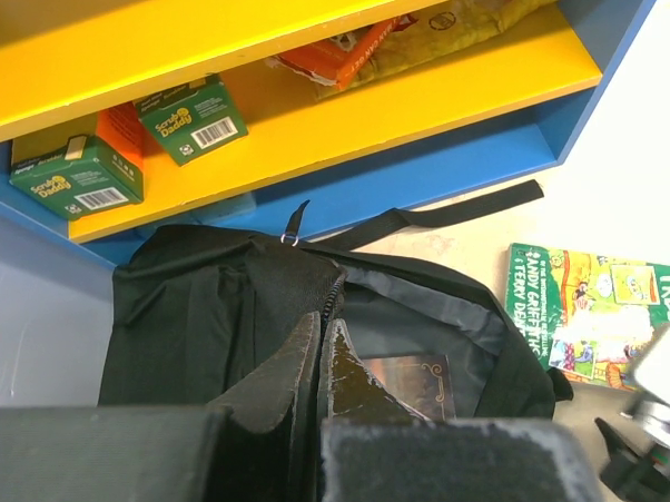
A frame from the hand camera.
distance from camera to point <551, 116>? 464 millimeters
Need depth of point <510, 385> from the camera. 350 millimeters
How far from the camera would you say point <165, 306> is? 475 millimeters
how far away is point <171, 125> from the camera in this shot 353 millimeters
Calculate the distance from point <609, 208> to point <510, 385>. 247 millimeters
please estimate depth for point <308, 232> 501 millimeters
